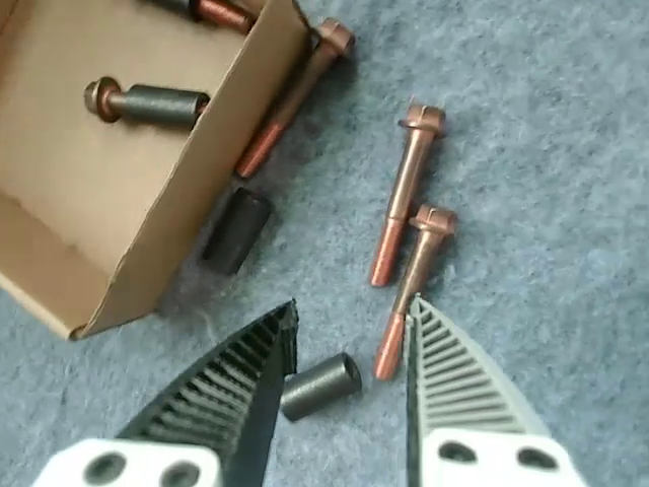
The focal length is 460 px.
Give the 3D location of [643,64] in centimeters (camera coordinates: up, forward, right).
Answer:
(6.8, 17.2, 12.1)

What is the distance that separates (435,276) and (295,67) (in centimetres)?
10.8

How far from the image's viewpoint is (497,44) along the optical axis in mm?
184

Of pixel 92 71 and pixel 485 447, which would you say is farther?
pixel 92 71

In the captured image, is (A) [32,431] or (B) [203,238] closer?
(B) [203,238]

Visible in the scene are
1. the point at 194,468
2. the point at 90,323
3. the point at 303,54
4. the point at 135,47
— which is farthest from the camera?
the point at 135,47

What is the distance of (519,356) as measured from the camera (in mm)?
186

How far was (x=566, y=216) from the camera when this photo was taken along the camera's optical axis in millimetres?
180

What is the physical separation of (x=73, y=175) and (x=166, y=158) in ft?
0.171

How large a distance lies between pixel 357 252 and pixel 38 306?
5.06 inches

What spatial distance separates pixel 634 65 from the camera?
17.3 cm

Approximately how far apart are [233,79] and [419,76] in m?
0.078

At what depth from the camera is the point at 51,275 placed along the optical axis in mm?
198

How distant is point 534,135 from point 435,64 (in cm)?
4.9

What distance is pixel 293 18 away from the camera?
0.175 meters

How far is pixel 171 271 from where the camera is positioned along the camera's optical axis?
215 mm

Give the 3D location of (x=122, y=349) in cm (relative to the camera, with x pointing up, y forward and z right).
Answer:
(-5.3, 22.9, -10.1)

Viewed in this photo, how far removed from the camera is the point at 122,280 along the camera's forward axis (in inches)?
7.02

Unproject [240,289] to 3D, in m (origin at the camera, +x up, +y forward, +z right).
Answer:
(-0.022, 0.213, -0.039)

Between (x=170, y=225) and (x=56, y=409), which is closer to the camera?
(x=170, y=225)

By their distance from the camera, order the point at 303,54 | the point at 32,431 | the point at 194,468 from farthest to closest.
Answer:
the point at 32,431 > the point at 303,54 > the point at 194,468

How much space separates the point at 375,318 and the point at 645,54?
0.480 feet

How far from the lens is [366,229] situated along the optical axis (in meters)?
0.199
